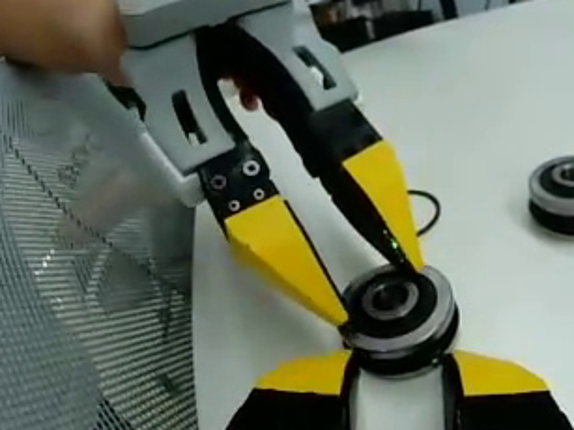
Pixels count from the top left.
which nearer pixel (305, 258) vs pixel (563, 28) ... Pixel (305, 258).
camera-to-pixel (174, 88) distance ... 14.0 cm.
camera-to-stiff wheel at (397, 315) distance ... 12.0 cm.
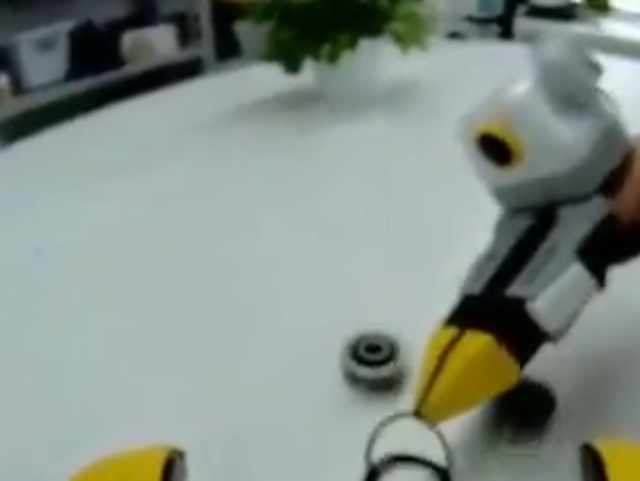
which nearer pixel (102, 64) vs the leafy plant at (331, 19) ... The leafy plant at (331, 19).
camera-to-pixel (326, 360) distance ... 31.8 cm.
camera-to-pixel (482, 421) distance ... 25.8 cm.
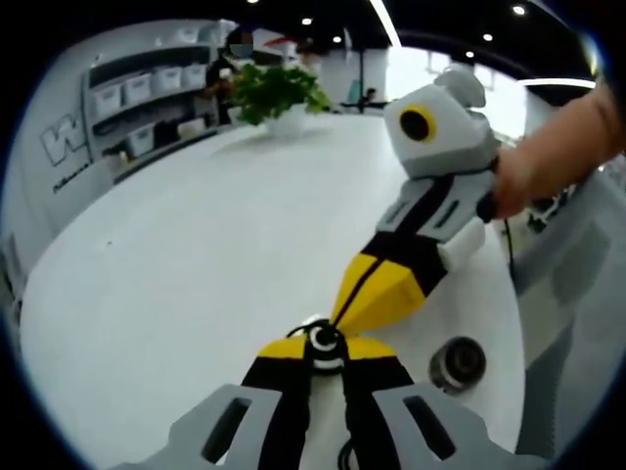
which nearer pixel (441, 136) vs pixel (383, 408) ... Pixel (383, 408).
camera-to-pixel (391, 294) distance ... 9.4 cm.
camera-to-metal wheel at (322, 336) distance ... 12.3 cm.
